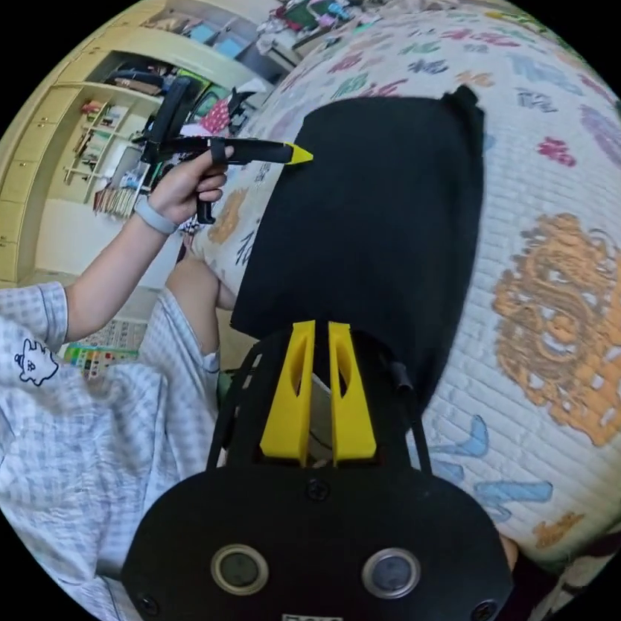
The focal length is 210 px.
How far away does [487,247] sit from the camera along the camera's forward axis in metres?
0.118

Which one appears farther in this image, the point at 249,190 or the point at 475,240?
the point at 249,190

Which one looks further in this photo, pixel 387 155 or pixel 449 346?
pixel 387 155

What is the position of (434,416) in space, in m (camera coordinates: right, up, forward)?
(0.090, -0.076, 0.123)

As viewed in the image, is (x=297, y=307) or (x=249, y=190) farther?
(x=249, y=190)

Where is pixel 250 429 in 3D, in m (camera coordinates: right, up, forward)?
(-0.021, -0.040, 0.062)

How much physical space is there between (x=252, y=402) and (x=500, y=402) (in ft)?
0.495

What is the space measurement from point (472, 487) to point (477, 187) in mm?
234

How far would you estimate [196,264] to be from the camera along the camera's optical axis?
48.1 cm

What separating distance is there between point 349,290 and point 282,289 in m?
0.083

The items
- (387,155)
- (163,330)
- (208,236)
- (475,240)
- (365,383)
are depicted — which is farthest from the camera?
(208,236)

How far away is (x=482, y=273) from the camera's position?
4.68 inches

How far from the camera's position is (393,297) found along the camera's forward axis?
157 mm

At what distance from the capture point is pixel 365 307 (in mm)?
171

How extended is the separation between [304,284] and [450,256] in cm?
13.7

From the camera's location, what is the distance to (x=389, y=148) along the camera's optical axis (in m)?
0.177

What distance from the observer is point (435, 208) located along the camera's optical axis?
14.4 centimetres

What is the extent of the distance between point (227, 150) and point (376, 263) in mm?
216

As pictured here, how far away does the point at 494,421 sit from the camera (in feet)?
0.305

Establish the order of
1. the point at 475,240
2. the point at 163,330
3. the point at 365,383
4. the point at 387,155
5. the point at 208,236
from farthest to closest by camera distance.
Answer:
the point at 208,236 > the point at 163,330 > the point at 387,155 > the point at 475,240 > the point at 365,383

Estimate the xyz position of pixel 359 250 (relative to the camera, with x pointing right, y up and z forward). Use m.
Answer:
(0.044, 0.055, 0.184)

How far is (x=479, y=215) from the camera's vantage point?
0.400 feet

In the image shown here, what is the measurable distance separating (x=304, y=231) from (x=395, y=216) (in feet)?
0.333
